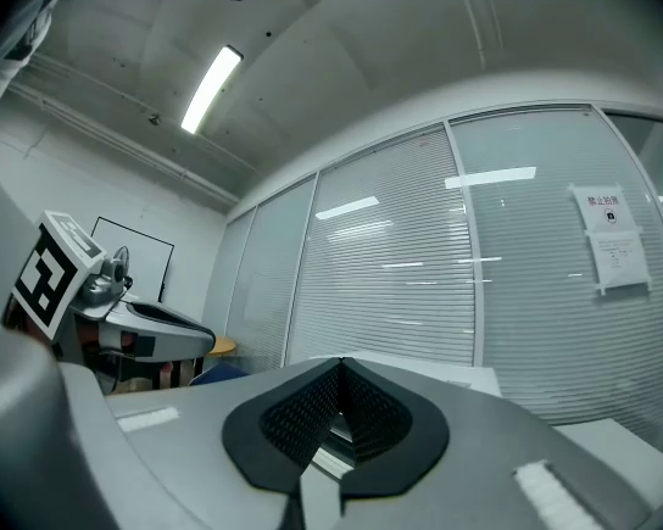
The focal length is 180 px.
Of the surface at (182, 310) and the surface at (255, 297), which one is farther from the camera?
the surface at (182, 310)
Of the surface at (441, 307) and the surface at (210, 232), which one is farther from the camera?
the surface at (210, 232)
Find the depth of the surface at (451, 189).
0.780 m
Range to the surface at (234, 369)?
0.750 m
Need depth of the surface at (471, 166) from the camera.
0.734 m
Any idea how far the surface at (234, 369) is from the surface at (441, 307)?
0.977 m
